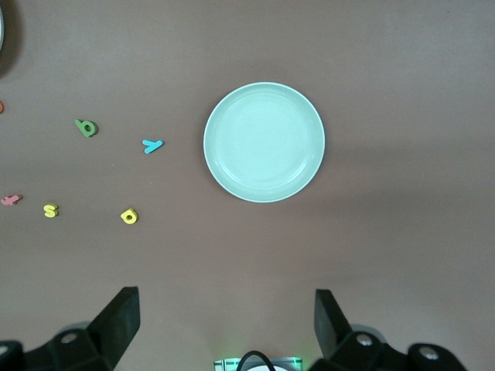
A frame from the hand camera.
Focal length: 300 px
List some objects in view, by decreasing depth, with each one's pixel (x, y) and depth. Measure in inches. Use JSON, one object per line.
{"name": "yellow letter", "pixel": [129, 216], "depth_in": 21.8}
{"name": "yellow letter", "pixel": [50, 209], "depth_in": 21.3}
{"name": "light turquoise plate", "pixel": [264, 141], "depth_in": 20.0}

